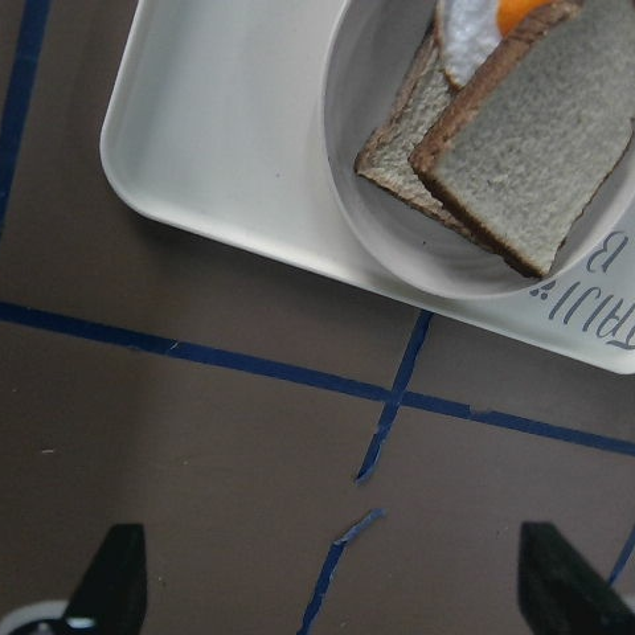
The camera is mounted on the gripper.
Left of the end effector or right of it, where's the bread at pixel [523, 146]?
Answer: right
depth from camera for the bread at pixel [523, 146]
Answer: about 30.7 centimeters
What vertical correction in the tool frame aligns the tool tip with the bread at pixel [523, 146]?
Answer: 12.7 centimeters up
